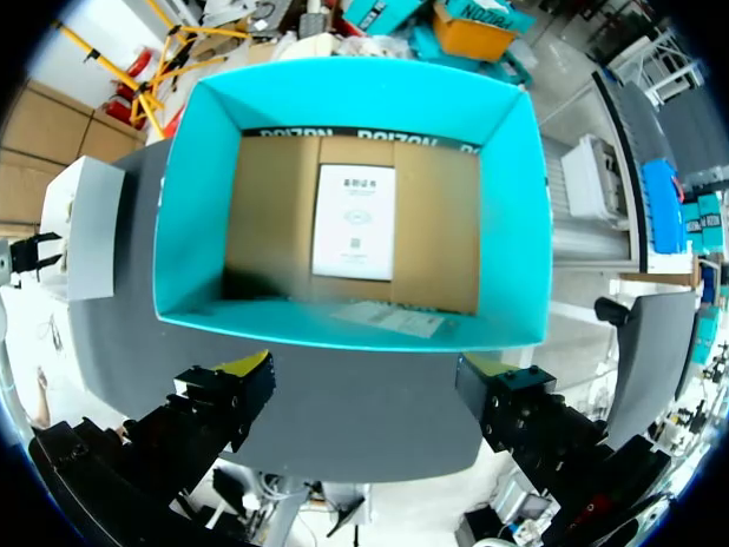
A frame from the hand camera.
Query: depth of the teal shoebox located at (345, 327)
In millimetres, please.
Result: approx. 236 mm
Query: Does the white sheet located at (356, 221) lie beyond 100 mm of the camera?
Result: yes
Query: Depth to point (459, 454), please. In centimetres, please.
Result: approx. 36.0 cm
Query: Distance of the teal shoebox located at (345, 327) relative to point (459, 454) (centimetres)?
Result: approx. 37.8 cm
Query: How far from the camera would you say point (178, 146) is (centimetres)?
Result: approx. 19.4 cm
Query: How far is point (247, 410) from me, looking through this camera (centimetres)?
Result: approx. 7.8 cm
